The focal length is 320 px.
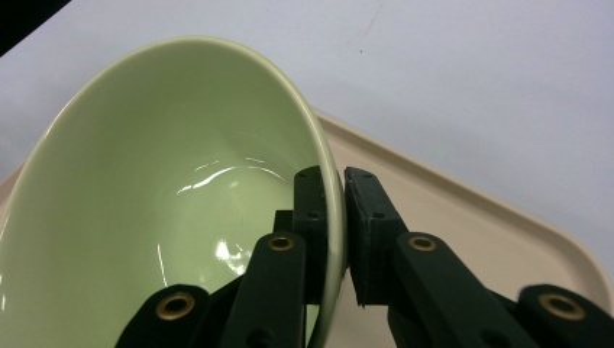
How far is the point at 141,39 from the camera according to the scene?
0.307m

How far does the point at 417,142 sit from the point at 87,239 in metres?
0.179

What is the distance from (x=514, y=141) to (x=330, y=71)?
131mm

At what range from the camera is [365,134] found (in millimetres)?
196

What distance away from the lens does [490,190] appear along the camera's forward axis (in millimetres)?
176

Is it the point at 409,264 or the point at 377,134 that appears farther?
the point at 377,134

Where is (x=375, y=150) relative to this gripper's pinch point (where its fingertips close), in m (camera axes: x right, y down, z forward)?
(0.034, -0.023, 0.080)

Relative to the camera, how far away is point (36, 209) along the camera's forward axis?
0.104 metres

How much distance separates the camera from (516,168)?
0.178 m

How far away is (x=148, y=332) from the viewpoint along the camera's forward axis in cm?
4.9

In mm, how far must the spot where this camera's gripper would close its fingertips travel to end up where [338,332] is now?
87

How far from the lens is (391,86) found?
0.221 metres

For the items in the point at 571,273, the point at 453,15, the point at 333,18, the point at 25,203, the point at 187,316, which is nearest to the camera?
the point at 187,316

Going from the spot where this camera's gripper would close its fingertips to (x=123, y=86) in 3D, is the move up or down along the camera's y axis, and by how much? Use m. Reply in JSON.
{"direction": "up", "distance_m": 0.040}

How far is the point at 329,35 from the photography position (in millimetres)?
255

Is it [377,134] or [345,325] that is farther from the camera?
[377,134]

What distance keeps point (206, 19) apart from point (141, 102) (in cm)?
21.8

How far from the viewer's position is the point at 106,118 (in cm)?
11.6

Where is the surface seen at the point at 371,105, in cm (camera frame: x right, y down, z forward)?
(4.6, -4.8, 21.8)

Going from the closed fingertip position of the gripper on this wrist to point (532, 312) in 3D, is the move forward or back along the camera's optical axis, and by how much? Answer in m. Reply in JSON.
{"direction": "back", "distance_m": 0.059}

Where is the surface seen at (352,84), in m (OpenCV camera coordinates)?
(0.034, -0.065, 0.228)

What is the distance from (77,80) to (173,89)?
252 millimetres

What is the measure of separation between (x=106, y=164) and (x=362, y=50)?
19.3cm

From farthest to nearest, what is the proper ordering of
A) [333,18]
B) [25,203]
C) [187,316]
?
[333,18] > [25,203] > [187,316]

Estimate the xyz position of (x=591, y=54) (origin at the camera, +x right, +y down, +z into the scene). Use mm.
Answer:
(182, -77, 199)

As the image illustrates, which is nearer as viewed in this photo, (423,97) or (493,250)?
(493,250)

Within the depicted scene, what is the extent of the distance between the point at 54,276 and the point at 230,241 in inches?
2.42
